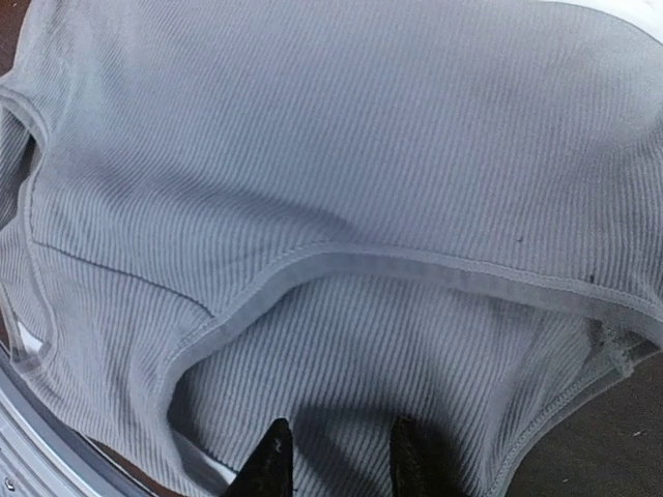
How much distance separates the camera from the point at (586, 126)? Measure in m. 0.082
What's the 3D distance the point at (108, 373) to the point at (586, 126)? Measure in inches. 7.2
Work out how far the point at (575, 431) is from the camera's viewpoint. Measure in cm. 8.4
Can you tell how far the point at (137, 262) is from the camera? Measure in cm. 10.7
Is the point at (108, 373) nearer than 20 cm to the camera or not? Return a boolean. True
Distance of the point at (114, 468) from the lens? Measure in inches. 5.0
